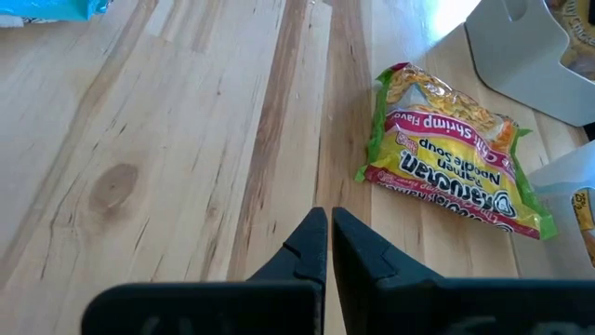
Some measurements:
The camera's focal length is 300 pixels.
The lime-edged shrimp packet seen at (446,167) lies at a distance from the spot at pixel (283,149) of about 11.4 cm.
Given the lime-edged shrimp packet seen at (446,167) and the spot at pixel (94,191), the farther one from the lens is the lime-edged shrimp packet seen at (446,167).
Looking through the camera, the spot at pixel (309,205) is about 19.1 cm away.
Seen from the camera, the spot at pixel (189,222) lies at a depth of 16.0 cm.
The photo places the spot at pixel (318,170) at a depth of 20.5 cm.
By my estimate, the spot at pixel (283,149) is 20.1 cm from the camera.
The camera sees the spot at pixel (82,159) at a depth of 15.2 cm.
